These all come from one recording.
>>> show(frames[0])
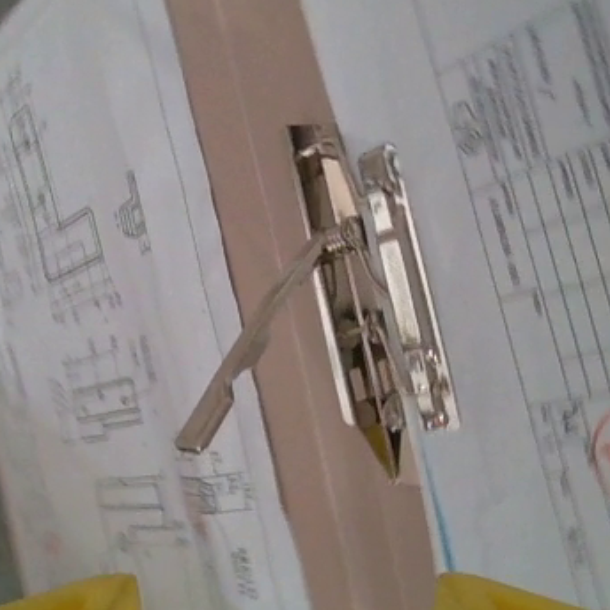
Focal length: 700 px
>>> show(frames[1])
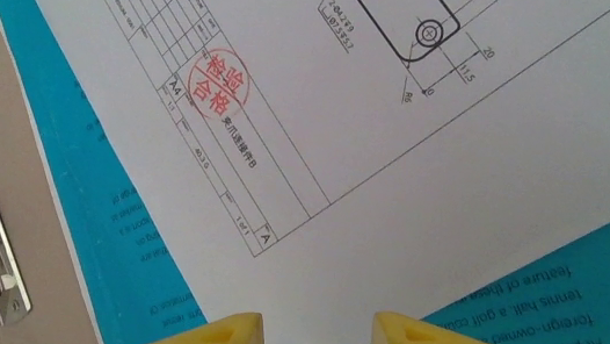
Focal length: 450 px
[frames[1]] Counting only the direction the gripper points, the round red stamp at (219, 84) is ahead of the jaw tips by 84mm.
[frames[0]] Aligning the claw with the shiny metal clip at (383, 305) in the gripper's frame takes 25mm right and 4mm up.
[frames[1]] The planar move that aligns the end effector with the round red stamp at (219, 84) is 34mm left and 28mm up.
